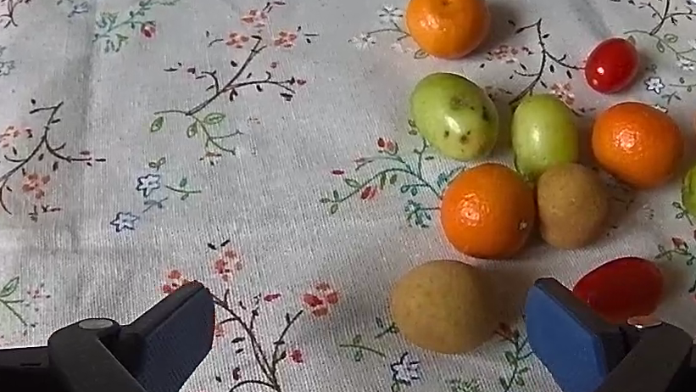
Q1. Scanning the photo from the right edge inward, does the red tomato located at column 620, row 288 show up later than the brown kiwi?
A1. no

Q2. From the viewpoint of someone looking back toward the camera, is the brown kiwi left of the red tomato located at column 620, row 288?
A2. no

